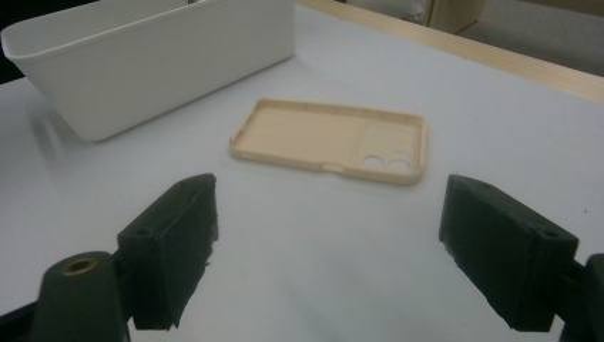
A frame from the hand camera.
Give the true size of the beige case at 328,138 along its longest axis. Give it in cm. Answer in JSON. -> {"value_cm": 17.1}
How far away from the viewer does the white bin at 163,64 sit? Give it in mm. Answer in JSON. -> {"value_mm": 297}
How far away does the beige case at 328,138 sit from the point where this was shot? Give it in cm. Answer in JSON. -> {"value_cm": 28.4}
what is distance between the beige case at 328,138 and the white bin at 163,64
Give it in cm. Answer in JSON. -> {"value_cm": 17.4}
